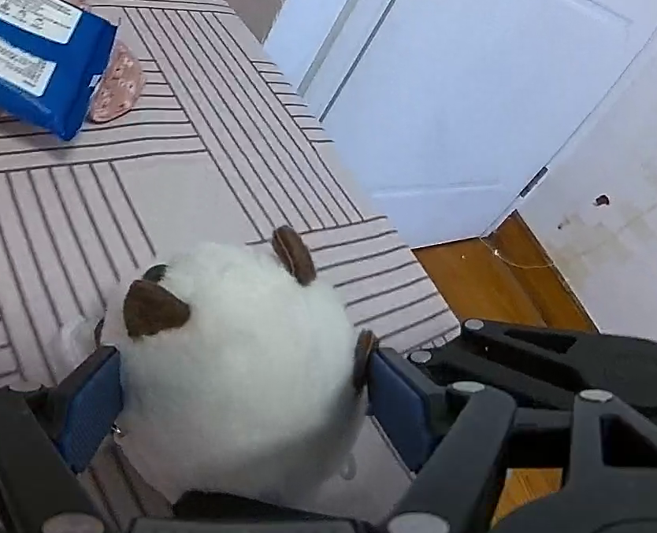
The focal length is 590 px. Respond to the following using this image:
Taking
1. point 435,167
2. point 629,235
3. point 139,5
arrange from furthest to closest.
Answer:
1. point 629,235
2. point 435,167
3. point 139,5

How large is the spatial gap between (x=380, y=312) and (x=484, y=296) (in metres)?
1.198

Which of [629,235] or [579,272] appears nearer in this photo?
[629,235]

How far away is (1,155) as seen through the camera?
0.226m

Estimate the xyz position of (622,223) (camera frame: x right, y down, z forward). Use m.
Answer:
(0.727, -0.090, 1.313)

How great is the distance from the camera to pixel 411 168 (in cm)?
104.7

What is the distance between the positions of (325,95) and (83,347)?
2.064 ft

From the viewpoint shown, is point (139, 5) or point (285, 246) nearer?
point (285, 246)

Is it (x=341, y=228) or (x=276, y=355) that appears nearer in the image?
(x=276, y=355)

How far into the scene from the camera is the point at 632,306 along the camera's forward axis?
4.368 feet

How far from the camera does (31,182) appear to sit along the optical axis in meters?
0.226

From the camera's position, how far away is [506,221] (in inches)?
61.33

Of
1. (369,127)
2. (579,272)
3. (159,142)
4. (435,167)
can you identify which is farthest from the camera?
(579,272)

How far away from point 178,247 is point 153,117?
0.280 ft

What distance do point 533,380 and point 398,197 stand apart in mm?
959

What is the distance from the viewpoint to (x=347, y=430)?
0.154m

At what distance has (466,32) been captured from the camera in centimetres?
78.7

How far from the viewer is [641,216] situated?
1.269m

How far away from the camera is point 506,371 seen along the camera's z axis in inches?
7.18

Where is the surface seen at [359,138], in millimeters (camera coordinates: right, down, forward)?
(50, -195, 884)

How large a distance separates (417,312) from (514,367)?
0.377 ft

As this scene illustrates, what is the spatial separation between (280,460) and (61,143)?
7.36 inches

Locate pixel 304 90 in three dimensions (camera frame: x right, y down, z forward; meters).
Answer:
(-0.028, -0.226, 0.733)
